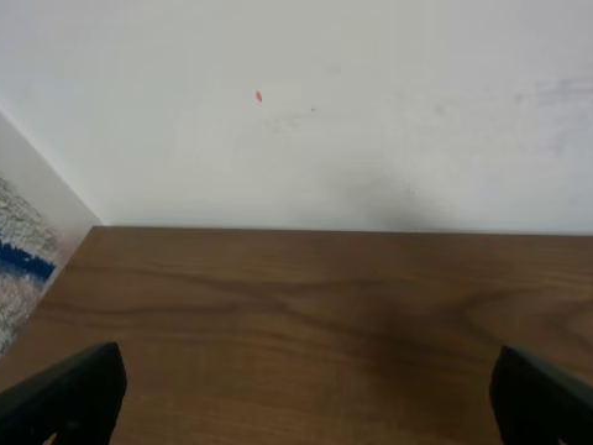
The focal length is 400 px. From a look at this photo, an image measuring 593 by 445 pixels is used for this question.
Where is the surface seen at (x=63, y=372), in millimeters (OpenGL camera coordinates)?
(-44, -28, -75)

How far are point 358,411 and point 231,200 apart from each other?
0.304m

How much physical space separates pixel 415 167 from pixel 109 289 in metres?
0.404

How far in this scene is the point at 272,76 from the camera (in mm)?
392

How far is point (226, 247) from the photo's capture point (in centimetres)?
51.5

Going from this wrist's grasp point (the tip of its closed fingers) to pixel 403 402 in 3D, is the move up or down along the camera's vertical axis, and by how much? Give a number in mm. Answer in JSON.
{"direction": "down", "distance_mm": 120}

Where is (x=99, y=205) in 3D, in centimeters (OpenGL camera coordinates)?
(-29.8, 2.5, -61.3)

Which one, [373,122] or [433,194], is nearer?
[373,122]

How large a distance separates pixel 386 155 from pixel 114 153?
0.346m

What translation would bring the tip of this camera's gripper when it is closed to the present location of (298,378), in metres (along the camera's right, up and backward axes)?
(0.001, -0.113, -0.282)

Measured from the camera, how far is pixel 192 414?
0.380m

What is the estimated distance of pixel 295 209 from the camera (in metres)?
0.517

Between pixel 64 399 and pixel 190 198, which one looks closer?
pixel 64 399

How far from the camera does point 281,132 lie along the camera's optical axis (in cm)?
43.8

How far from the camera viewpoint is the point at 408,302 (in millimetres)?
401

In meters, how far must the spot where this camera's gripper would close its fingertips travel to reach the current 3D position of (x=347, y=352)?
0.304

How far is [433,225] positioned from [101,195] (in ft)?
1.529

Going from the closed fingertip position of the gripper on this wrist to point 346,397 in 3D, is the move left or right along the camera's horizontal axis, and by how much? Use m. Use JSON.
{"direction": "right", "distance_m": 0.044}

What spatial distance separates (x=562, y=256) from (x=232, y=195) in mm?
379

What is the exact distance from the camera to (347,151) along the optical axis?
43.5 cm

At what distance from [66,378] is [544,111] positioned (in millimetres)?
406

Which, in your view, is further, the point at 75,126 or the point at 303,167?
the point at 75,126

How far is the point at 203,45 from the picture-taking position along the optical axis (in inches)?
15.16

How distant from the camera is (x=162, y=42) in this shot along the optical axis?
39.3cm

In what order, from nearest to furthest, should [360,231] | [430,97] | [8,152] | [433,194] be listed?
[430,97] < [433,194] < [360,231] < [8,152]

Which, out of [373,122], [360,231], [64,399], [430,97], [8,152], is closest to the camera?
[64,399]

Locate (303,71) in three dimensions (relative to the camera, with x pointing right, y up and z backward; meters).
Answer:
(0.007, 0.144, -0.381)
